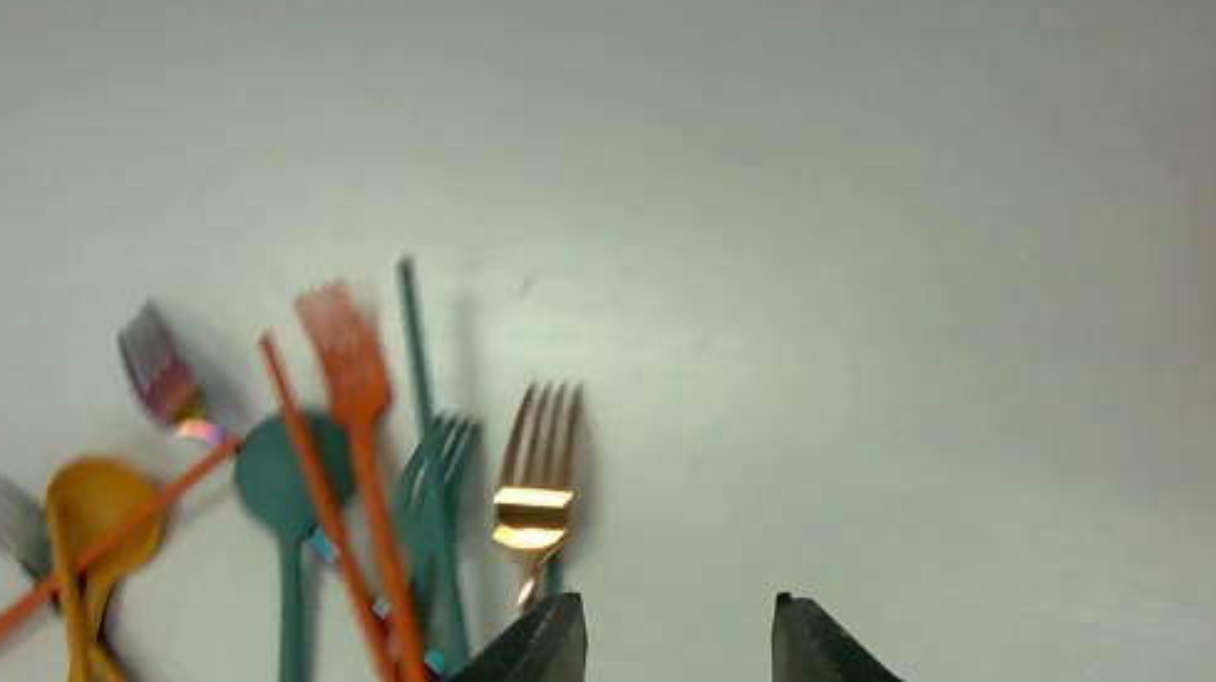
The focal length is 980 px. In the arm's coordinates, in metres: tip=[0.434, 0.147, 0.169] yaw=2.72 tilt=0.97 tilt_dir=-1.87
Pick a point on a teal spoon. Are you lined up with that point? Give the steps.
Teal spoon: pixel (271, 484)
Going straight down, the gripper lands at: (770, 601)
Offset right in the image ≈ -0.169 m
Offset up in the image ≈ 0.039 m
Image right, in the arm's axes = (cos(yaw), sin(yaw)) = (cos(2.72), sin(2.72)) = (-0.912, 0.409)
Image up, in the arm's axes = (-sin(yaw), cos(yaw)) = (-0.409, -0.912)
Move = offset right × image right + offset up × image up = -0.169 × (-0.912, 0.409) + 0.039 × (-0.409, -0.912) = (0.138, -0.105) m
Goal = tip + move = (0.434, 0.147) + (0.138, -0.105) = (0.572, 0.042) m
Distance to move = √(0.138² + (-0.105)²) = 0.173 m
Lined up (within 0.02 m)? 0.173 ≥ 0.02, so no
